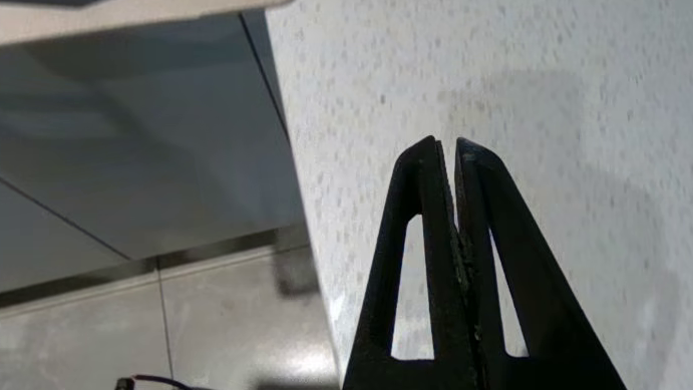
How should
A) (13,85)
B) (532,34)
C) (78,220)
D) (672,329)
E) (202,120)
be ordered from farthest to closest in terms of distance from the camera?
(78,220) → (202,120) → (13,85) → (532,34) → (672,329)

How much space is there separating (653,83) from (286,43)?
216 millimetres

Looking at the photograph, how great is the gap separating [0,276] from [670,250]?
1.016 m

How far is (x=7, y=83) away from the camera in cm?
59.5

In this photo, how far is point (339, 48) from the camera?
0.383 meters

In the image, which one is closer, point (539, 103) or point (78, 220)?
point (539, 103)

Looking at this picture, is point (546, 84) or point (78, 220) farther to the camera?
point (78, 220)

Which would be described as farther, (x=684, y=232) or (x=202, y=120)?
(x=202, y=120)

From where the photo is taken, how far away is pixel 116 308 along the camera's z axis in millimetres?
1278

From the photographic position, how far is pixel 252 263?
1291 millimetres

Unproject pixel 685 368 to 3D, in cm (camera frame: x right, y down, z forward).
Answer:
(16.6, 8.5, 30.6)

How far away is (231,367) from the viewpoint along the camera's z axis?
122.2cm

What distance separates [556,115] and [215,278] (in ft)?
3.351

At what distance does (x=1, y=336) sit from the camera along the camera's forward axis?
126.8 cm

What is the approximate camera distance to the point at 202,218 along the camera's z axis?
97.2 cm

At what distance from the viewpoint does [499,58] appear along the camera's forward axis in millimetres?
373

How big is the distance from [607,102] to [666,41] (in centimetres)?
5.7

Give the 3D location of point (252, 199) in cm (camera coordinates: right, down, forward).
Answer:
(-13.4, 0.5, 94.2)

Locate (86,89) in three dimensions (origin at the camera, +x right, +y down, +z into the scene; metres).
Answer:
(-0.245, -0.100, 0.627)

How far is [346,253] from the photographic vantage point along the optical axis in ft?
1.083

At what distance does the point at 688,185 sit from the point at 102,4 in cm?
36.0

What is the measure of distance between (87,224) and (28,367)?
489 millimetres

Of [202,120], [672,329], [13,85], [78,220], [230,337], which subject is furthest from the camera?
[230,337]
